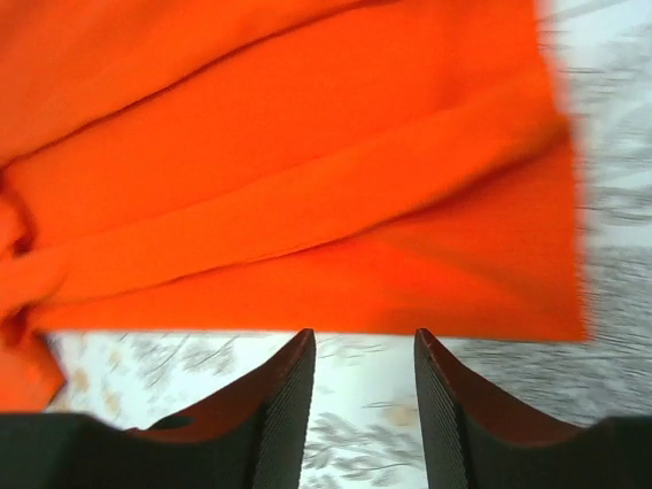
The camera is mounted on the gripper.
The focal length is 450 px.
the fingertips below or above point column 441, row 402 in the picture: above
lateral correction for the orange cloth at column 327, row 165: left
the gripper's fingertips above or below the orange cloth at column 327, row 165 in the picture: below
